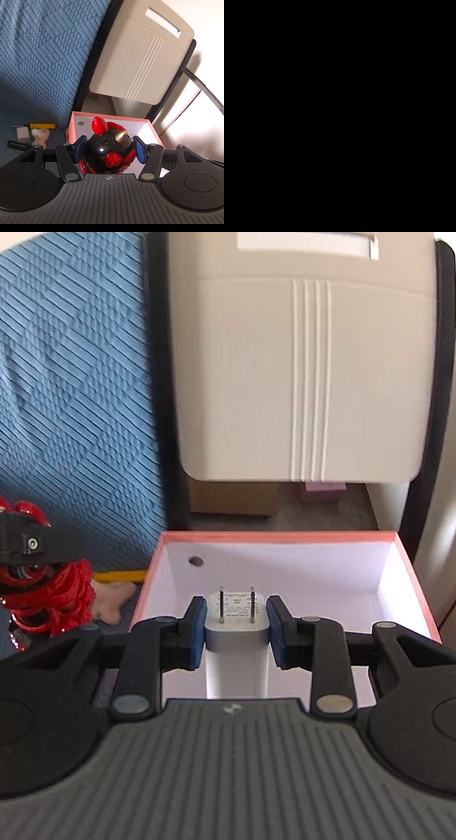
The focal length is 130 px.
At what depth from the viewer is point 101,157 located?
12.0cm

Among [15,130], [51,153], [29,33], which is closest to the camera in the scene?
[51,153]

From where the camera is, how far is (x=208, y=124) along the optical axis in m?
0.412

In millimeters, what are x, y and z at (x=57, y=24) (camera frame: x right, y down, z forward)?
(-126, -203, 238)

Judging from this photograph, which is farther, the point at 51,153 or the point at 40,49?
the point at 40,49

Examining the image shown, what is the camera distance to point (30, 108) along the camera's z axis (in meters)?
0.365

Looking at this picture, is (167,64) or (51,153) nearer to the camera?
(51,153)

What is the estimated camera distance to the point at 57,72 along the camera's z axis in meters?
0.315

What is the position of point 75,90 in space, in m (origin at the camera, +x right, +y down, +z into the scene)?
(-0.100, -0.060, 0.353)

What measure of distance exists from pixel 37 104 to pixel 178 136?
0.574 m

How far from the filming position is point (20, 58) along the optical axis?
259 mm

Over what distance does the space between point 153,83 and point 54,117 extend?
348 millimetres

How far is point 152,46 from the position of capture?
0.336 meters

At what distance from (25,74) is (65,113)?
0.567 feet

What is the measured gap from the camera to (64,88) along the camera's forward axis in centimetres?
34.6

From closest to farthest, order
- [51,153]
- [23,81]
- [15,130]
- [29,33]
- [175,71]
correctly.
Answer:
1. [51,153]
2. [29,33]
3. [23,81]
4. [15,130]
5. [175,71]

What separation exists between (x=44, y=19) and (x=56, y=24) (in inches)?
1.32

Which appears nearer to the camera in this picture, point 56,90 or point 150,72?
point 56,90

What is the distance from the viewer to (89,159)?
0.124m

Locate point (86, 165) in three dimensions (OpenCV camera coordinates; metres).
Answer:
(-0.025, 0.055, 0.125)

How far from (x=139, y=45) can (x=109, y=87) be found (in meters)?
0.149

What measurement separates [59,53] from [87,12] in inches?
4.88

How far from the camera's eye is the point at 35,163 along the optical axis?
6.7cm
